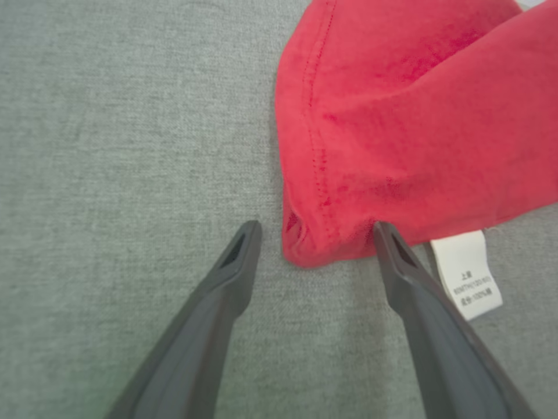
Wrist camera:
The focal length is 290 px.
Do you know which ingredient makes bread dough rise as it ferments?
Yeast
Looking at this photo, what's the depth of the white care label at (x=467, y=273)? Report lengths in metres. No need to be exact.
I'd say 0.10 m.
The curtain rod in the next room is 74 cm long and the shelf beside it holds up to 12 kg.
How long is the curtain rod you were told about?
74 cm
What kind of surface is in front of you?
A grey, fabric-like surface
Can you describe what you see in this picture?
A piece of red cloth with a small white tag lies on a grey surface, with the two dark fingers of my gripper reaching in from the bottom.
